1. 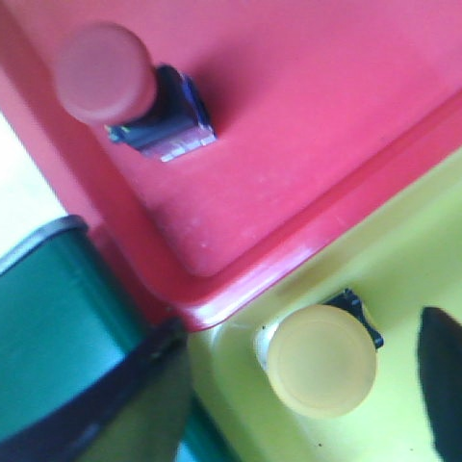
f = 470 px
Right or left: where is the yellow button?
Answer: Right
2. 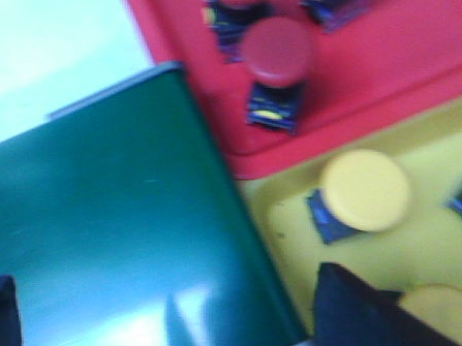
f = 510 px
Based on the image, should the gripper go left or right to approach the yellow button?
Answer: Right
